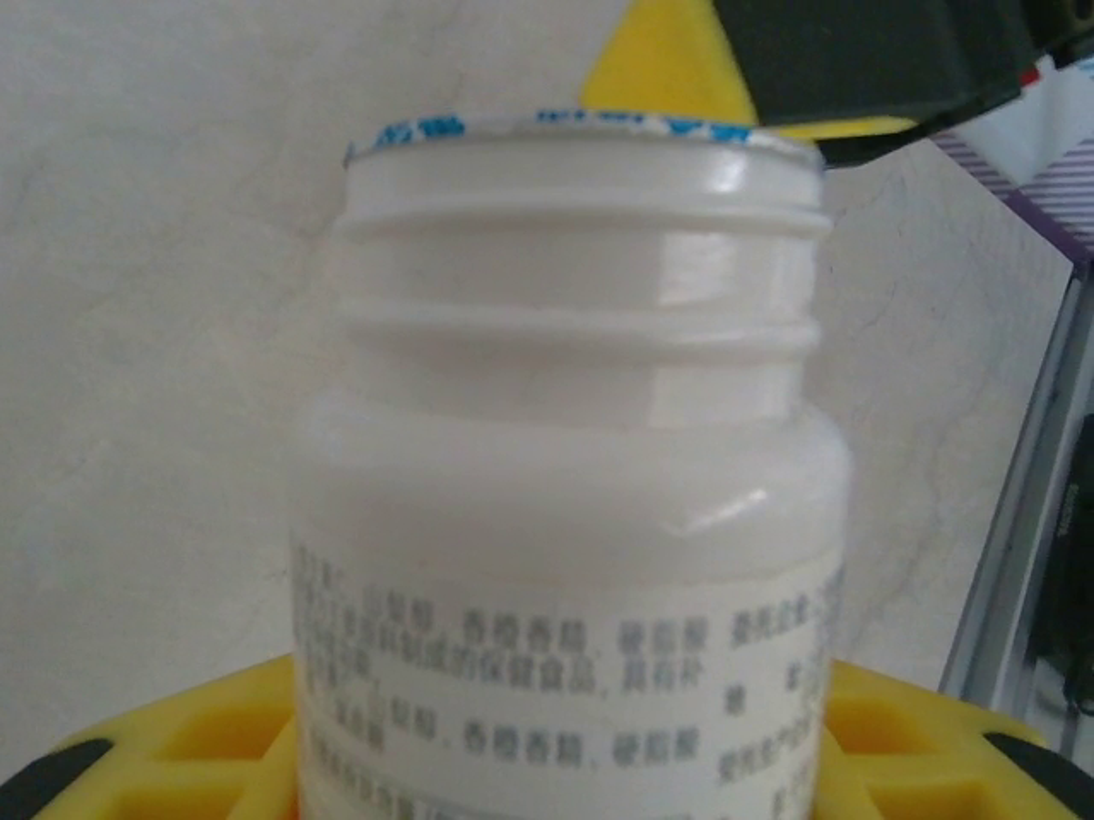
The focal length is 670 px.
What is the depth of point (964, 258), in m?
0.481
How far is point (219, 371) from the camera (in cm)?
26.4
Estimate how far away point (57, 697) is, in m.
0.204
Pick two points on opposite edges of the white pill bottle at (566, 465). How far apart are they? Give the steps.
Physical size ≈ 4.7 cm
Edges: (294, 465), (848, 465)
Size in pixels = 848 - 294 = 554 px
